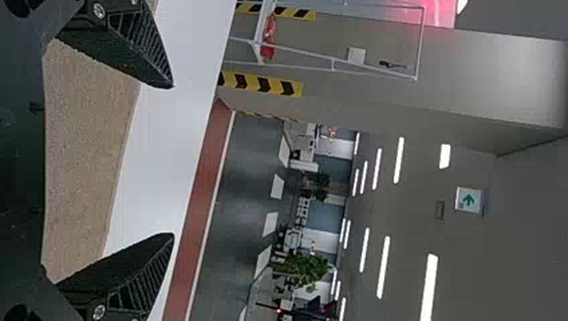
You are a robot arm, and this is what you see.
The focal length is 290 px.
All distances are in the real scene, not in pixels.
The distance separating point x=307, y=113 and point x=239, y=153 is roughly 1.37 m.
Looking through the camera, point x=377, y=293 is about 6.23 m away.
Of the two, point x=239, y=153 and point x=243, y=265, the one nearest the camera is point x=239, y=153.
